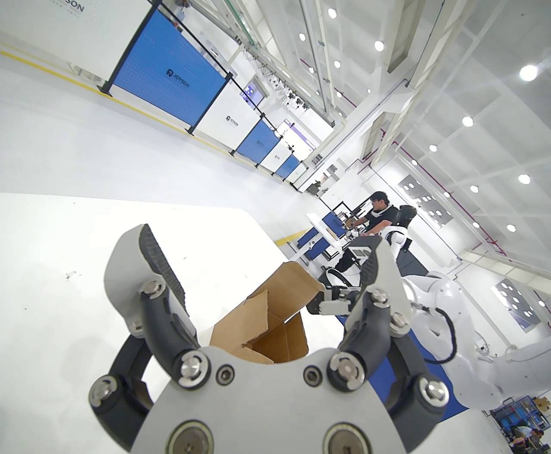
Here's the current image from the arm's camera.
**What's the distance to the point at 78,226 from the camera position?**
The depth is 276 mm.

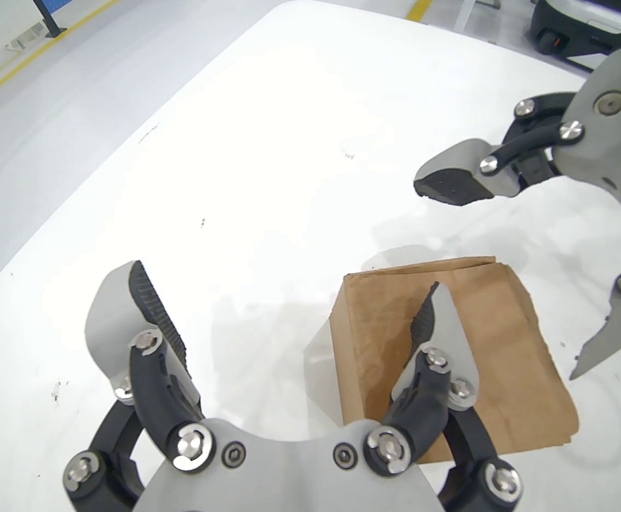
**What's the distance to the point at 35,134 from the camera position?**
The depth is 1270 mm.

